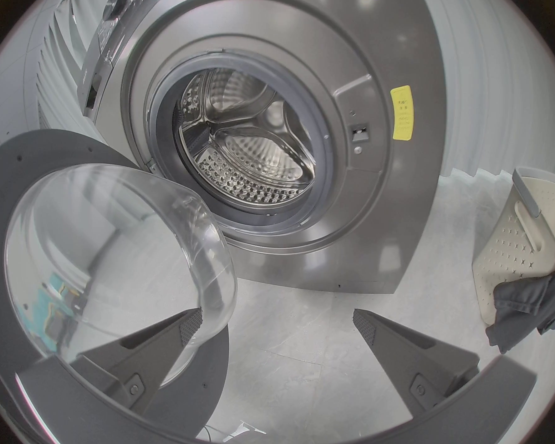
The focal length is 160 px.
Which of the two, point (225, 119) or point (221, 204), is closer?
point (221, 204)

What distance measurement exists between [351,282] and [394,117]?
37.1 cm

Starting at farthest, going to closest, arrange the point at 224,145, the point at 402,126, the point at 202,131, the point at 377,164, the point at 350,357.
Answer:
the point at 224,145
the point at 202,131
the point at 350,357
the point at 377,164
the point at 402,126

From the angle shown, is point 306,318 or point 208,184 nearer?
point 208,184

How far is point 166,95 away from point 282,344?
0.632 m

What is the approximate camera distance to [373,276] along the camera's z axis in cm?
33.7

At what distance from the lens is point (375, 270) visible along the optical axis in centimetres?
31.5

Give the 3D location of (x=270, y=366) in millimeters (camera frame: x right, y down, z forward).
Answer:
(-20, 429, 381)

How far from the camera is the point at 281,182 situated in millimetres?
534

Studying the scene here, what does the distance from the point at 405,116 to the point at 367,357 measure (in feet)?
1.662

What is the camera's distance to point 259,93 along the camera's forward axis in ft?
1.246

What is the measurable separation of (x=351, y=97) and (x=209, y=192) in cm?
34.6

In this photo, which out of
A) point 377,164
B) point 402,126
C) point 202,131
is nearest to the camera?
point 402,126

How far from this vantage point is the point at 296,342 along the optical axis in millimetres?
414

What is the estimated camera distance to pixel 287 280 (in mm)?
484

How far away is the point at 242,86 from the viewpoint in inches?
14.96

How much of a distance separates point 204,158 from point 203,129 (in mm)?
98

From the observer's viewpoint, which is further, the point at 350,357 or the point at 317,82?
the point at 350,357

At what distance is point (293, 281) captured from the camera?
476 mm

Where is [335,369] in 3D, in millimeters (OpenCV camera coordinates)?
(157, 386, 322)

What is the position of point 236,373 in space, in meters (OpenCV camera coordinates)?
(-0.127, 0.480, 0.389)

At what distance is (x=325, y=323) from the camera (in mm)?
427

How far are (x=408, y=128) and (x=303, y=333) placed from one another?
52.6 centimetres
